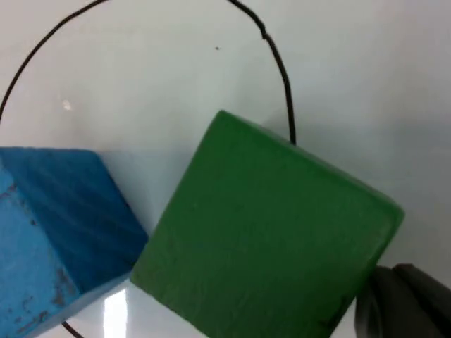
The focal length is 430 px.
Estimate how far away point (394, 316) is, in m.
0.090
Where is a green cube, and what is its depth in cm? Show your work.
Pixel: (264, 233)
Endpoints: (172, 198), (353, 296)
Apparent size = √((353 - 172)² + (296 - 198)²) = 206 px
True size ≈ 4.6 cm
Distance = focal length × true size / apparent size = 430 × 4.6 / 206 = 9.6 cm
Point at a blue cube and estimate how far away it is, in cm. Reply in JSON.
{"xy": [60, 225], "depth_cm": 12.7}
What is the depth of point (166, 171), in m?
0.167
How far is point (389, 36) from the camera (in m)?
0.144
